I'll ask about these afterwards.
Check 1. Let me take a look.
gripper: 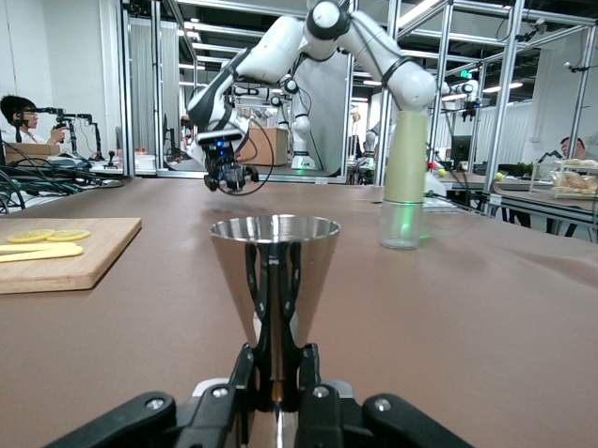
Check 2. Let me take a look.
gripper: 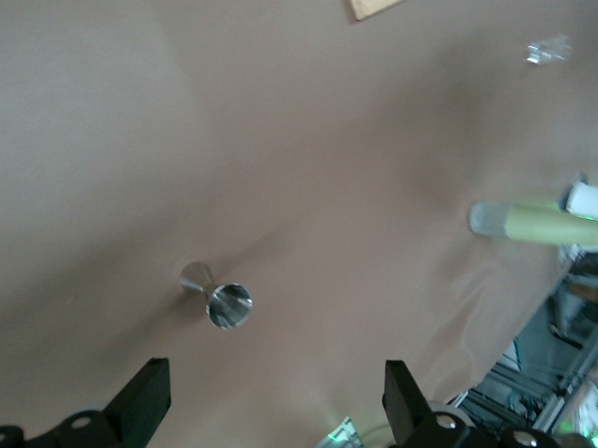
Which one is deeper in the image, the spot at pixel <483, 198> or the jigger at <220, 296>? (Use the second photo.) spot at pixel <483, 198>
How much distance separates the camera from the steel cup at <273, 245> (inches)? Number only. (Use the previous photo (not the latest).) 4.4
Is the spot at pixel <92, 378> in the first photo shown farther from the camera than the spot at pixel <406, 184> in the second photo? Nope.
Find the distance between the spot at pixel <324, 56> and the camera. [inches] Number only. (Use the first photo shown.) 37.9
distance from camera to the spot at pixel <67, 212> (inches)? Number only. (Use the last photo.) 14.8
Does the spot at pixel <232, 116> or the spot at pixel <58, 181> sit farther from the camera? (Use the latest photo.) spot at pixel <232, 116>
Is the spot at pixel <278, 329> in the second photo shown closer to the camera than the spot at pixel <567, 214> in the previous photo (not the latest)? Yep.
